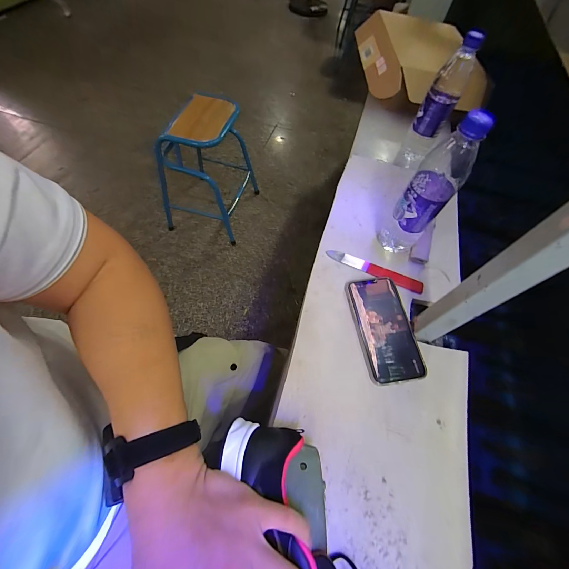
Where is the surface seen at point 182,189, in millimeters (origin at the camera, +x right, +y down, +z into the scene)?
(-560, -520, 1513)

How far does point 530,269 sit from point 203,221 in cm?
135.5

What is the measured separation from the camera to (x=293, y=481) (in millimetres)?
279

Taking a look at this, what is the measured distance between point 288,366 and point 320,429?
0.294 ft

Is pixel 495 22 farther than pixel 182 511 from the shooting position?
Yes

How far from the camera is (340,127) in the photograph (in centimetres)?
187.0

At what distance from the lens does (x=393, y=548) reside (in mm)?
305

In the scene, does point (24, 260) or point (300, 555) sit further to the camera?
point (300, 555)

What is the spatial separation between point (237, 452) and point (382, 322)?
0.27 metres

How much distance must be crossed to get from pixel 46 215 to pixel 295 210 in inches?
52.63

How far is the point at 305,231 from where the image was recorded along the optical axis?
1.42m

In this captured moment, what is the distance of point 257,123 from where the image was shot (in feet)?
5.99

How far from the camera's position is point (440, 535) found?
1.015 ft

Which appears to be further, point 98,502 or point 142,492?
point 98,502

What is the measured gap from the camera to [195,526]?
21.6 cm

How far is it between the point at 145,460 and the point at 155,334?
10.7 centimetres

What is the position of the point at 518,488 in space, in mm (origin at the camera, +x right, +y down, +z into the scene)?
(353, 307, 416)

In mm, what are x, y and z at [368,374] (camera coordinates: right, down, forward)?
(118, 127, 389)

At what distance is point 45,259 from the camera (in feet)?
0.70

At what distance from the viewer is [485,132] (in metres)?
0.31

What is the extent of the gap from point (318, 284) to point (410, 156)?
1.418 feet

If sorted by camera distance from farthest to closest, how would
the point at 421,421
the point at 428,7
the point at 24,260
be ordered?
the point at 428,7 → the point at 421,421 → the point at 24,260

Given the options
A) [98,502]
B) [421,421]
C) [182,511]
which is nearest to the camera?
[182,511]
